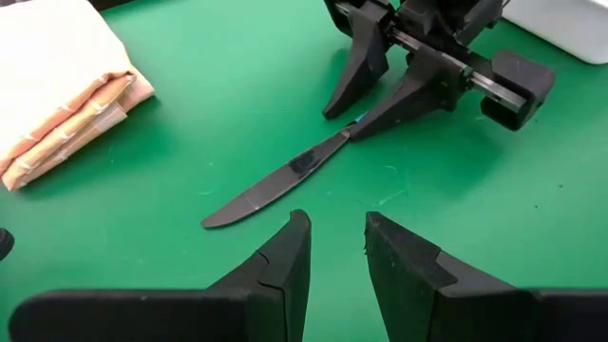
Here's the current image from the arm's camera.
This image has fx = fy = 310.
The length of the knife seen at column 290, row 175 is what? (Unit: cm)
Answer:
11.9
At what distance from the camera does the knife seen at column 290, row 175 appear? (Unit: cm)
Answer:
21.9
